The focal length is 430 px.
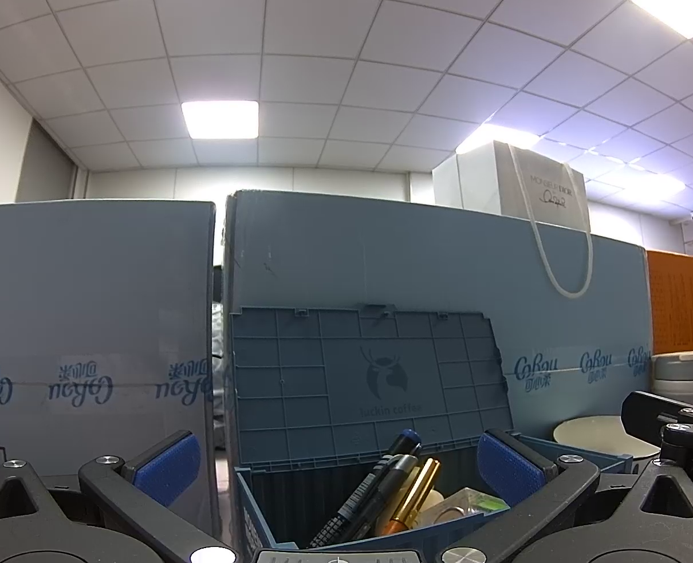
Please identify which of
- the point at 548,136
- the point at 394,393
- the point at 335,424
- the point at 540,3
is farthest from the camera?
the point at 548,136

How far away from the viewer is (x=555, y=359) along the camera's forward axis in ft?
1.158

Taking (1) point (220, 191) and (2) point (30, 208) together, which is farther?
(1) point (220, 191)

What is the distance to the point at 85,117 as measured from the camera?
105.30 inches

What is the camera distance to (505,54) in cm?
228.7

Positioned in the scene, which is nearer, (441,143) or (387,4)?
(387,4)

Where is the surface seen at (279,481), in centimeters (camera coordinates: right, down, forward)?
(-3.9, 11.4, 22.5)

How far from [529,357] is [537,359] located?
0.033ft

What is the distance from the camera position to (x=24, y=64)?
73.62 inches

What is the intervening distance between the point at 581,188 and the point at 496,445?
0.428m

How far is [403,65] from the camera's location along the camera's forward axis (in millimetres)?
2507

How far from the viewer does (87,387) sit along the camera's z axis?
26.2cm

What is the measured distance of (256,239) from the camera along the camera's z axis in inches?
11.51

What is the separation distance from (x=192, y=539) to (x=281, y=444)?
178mm

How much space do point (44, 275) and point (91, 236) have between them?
47 mm

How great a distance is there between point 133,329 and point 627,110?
3.615 meters

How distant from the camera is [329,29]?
7.050ft

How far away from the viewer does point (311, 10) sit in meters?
1.967

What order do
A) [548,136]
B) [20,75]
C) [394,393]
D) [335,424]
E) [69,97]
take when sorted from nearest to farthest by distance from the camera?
1. [335,424]
2. [394,393]
3. [20,75]
4. [69,97]
5. [548,136]

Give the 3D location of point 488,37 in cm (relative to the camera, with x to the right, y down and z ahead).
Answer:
(83.2, -146.8, 214.5)

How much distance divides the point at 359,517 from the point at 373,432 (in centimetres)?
11.8

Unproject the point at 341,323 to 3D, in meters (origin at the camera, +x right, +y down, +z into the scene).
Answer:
(-0.003, 0.028, 0.286)
